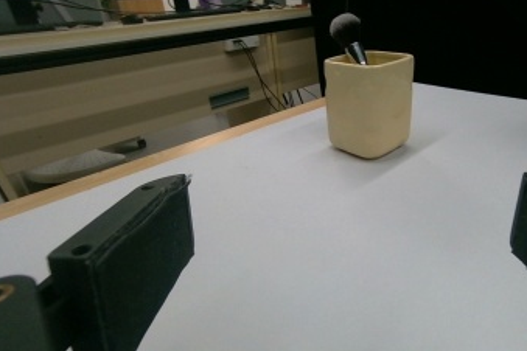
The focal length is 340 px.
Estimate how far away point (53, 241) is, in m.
0.301
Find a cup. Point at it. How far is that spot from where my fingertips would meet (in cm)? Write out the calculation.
Where the fingertips would meet: at (343, 188), depth ≈ 11.4 cm
Cup: at (369, 101), depth ≈ 36.0 cm
Ahead = object depth − fingertip depth = 36.0 − 11.4 = 24.6 cm
Right of the fingertips ≈ 4.9 cm
Down from the fingertips ≈ -7.6 cm
Distance = √(ahead² + right² + down²) = √(24.6² + 4.9² + (-7.6)²) = 26.2 cm
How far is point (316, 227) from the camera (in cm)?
29.4
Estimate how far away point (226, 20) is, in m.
1.353
